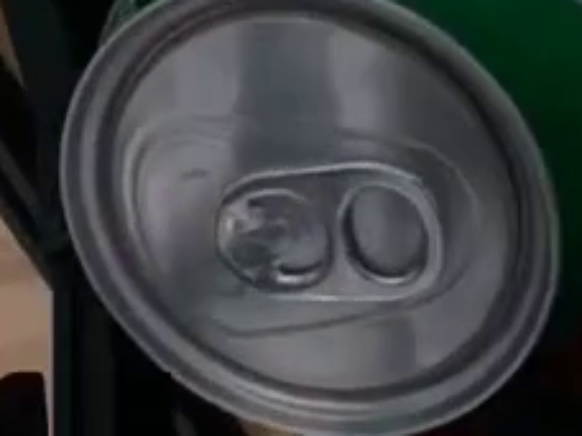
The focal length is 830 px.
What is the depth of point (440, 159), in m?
0.077
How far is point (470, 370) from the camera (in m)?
0.085
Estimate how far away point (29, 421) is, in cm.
9.7
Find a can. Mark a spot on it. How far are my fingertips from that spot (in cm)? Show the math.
Where the fingertips would meet: pixel (253, 412), depth: about 11.0 cm
Can: pixel (310, 205), depth: about 8.4 cm
Ahead = object depth - fingertip depth = 8.4 - 11.0 = -2.6 cm
Right of the fingertips: about 0.3 cm
Down from the fingertips: about -2.5 cm
Straight-line distance = sqrt(ahead^2 + right^2 + down^2) = sqrt((-2.6)^2 + 0.3^2 + (-2.5)^2) = 3.6 cm
